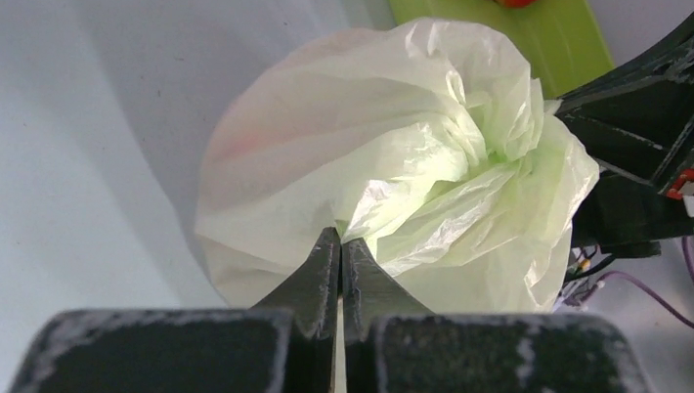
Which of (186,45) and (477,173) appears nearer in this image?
(477,173)

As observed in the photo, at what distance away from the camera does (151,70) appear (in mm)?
344

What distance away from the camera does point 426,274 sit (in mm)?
174

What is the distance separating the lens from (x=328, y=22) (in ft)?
1.45

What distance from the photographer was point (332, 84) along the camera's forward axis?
178mm

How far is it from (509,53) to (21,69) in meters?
0.33

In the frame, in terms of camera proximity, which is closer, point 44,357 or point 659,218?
point 44,357

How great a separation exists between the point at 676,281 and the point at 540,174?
24.56 inches

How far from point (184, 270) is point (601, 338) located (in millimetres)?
327

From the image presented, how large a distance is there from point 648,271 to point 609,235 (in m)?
0.27

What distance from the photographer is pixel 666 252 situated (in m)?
0.64

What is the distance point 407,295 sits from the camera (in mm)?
89

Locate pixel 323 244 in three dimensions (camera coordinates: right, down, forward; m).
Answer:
(-0.007, 0.014, 0.126)

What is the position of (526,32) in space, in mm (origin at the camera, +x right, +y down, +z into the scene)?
(254, -232, 587)

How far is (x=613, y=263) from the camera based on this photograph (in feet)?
1.85

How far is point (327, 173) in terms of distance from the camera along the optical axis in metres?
0.15

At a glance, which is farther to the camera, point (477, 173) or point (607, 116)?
point (607, 116)
